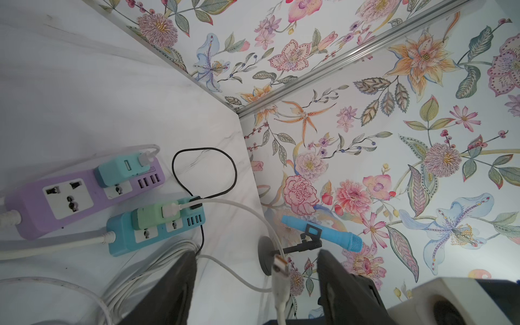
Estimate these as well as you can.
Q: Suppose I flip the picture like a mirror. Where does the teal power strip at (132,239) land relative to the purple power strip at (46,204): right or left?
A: left
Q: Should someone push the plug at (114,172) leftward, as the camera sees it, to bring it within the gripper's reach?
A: no
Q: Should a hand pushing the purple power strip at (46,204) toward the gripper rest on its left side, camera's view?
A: yes
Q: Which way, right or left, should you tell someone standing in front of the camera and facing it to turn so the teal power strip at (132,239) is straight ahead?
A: right
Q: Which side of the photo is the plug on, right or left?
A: left
